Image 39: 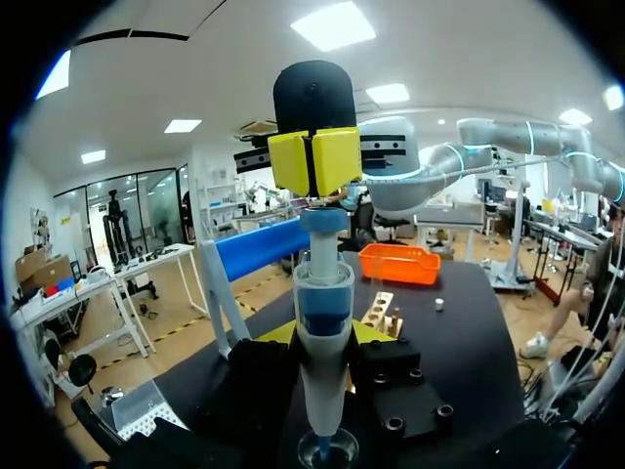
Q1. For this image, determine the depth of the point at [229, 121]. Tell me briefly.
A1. Estimated at 3.19 m.

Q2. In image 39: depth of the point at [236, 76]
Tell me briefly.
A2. 1.74 m.

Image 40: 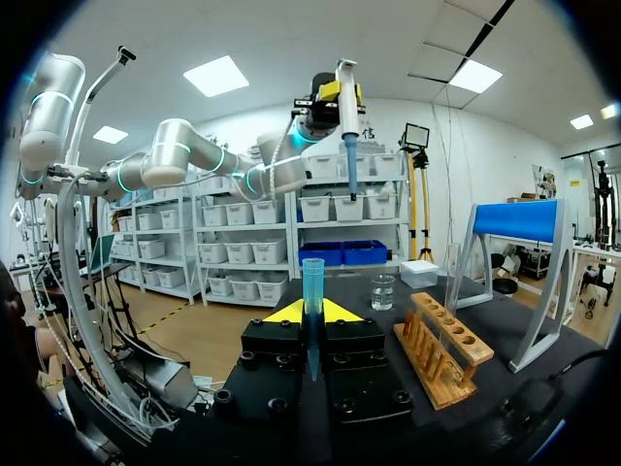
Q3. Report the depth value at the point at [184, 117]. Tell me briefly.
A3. Somewhere near 2.34 m.

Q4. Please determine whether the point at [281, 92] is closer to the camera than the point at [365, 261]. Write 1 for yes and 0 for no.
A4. 0

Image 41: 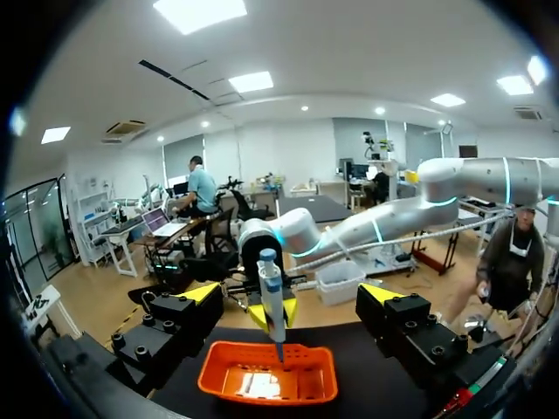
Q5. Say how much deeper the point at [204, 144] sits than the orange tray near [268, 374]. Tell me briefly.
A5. About 4.45 m.

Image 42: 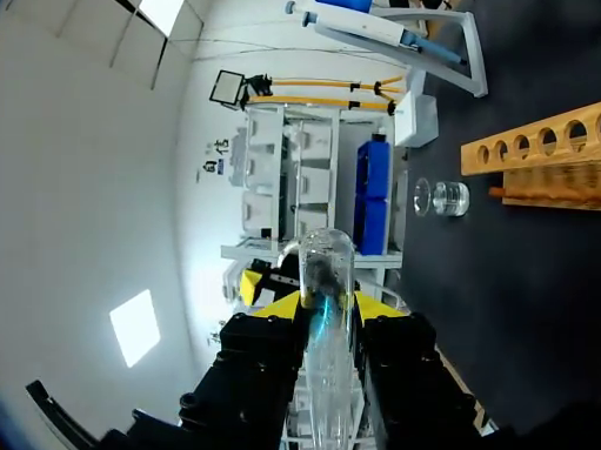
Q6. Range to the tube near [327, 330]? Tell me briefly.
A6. Approximately 0.12 m.

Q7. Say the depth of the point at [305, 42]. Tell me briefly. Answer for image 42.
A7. Depth: 2.10 m.

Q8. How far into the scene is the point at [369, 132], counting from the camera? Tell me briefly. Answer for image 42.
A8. Estimated at 2.17 m.

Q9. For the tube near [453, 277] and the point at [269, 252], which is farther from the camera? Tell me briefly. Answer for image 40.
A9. the point at [269, 252]

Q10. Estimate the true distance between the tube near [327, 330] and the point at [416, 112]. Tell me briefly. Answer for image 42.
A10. Straight line: 0.50 m.

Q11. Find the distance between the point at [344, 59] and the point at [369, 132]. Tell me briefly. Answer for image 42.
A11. Just about 0.84 m.

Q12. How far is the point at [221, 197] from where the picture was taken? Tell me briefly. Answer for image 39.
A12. Around 4.61 m.

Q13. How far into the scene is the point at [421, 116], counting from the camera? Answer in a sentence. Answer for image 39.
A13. The depth is 3.25 m.

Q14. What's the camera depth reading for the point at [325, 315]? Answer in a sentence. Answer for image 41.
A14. It's 1.43 m away.

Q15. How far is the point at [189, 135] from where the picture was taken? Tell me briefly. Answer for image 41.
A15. About 4.51 m.

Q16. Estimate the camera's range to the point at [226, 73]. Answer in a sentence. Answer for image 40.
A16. The depth is 1.59 m.

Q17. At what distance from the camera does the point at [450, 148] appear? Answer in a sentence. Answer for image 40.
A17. The depth is 2.26 m.

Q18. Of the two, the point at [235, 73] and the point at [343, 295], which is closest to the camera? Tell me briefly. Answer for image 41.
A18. The point at [343, 295].

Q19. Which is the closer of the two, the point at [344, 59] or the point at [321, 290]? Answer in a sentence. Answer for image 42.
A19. The point at [321, 290] is closer to the camera.

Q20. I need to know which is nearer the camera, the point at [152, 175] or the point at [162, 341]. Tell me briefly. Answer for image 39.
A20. Looks like the point at [162, 341].

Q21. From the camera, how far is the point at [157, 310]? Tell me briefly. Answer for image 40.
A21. 1.80 m, roughly.

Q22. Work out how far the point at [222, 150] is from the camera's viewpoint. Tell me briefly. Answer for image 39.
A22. Approximately 4.42 m.

